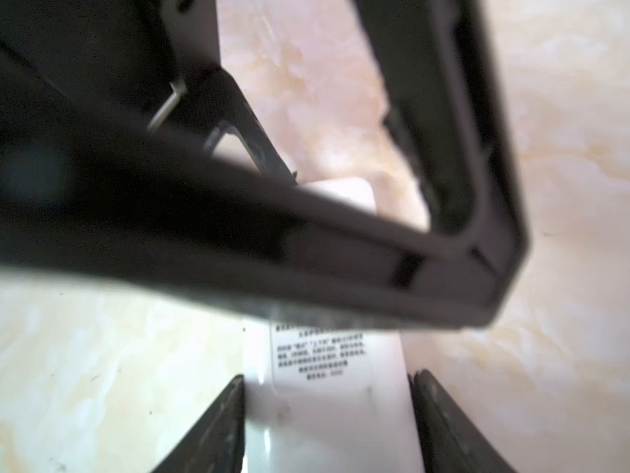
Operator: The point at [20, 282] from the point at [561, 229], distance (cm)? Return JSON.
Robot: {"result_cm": 31.7}
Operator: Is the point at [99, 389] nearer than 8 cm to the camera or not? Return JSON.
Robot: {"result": false}
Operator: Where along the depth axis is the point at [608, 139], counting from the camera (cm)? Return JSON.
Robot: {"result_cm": 10.2}
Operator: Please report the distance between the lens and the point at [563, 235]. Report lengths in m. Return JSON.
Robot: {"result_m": 0.096}
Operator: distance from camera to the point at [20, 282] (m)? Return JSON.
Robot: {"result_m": 0.195}
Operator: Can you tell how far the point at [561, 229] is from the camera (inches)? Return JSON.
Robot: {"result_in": 3.8}
